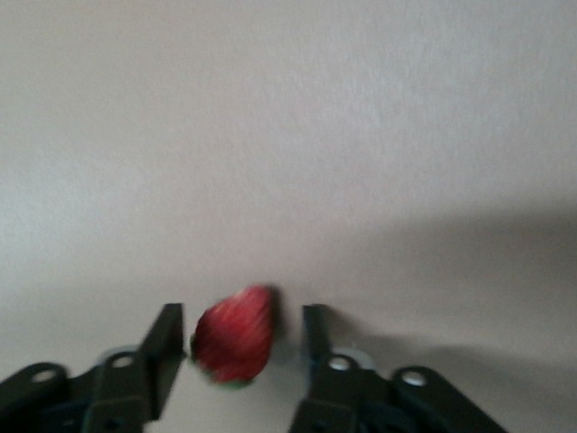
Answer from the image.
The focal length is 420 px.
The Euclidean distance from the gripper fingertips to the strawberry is 1.6 cm.
